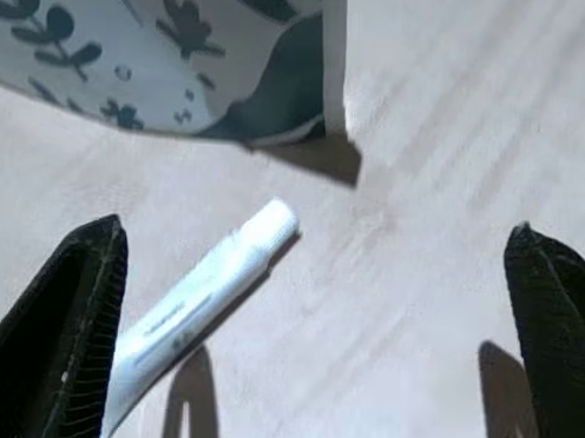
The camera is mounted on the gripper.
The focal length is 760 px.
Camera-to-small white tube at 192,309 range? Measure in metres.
0.174 meters
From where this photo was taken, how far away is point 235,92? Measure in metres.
0.182 meters
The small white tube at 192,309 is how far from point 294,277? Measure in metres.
0.027 meters
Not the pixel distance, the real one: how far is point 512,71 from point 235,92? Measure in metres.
0.076 meters
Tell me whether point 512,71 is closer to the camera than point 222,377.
No
